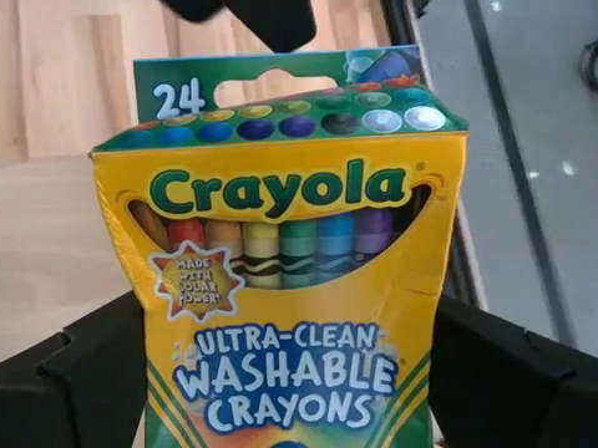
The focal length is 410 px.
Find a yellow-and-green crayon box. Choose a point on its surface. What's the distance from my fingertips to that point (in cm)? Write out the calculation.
Where the fingertips would meet: pixel (285, 297), depth: about 10.9 cm
Yellow-and-green crayon box: pixel (288, 312), depth: about 8.4 cm
Ahead = object depth - fingertip depth = 8.4 - 10.9 = -2.5 cm
Right of the fingertips: about -0.2 cm
Down from the fingertips: about -0.1 cm
Distance = sqrt(ahead^2 + right^2 + down^2) = sqrt((-2.5)^2 + (-0.2)^2 + (-0.1)^2) = 2.5 cm
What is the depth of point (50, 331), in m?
0.204
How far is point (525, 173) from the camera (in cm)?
154.9
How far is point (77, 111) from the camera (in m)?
0.374
